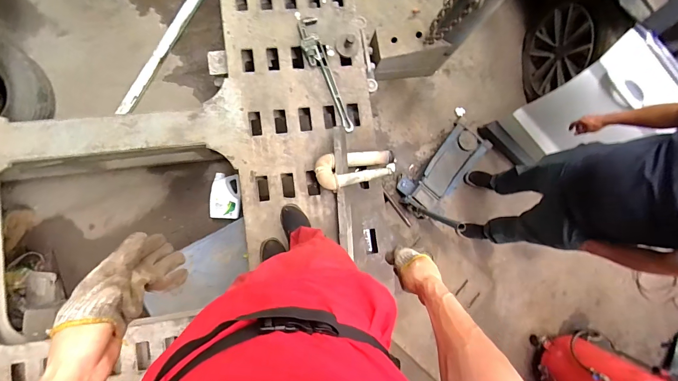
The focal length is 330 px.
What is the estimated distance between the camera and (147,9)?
1.838 meters

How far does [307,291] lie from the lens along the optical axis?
1.502 feet

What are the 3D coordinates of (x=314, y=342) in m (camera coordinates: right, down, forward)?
(-0.025, 0.155, 0.338)

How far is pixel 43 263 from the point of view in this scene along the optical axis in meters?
1.756

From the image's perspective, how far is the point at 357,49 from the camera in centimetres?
152.3

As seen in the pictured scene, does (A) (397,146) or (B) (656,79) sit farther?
(A) (397,146)

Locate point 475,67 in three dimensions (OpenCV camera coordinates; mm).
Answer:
(857, -775, 2099)

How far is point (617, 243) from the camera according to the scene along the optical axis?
4.069 feet

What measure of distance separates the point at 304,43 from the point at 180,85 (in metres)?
0.862

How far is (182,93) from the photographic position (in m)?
1.890

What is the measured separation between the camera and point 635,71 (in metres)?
1.325

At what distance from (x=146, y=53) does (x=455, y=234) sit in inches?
83.50

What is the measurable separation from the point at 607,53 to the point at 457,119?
32.54 inches

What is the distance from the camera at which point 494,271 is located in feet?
6.993

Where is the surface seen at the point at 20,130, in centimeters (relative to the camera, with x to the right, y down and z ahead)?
(-124.3, -23.3, 130.2)

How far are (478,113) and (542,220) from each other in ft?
3.007

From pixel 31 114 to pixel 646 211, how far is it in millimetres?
2587

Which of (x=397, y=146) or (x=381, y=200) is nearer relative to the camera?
(x=381, y=200)

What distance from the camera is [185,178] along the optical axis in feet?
6.035

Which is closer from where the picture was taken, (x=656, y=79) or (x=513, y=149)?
(x=656, y=79)

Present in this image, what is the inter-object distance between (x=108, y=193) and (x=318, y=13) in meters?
1.451
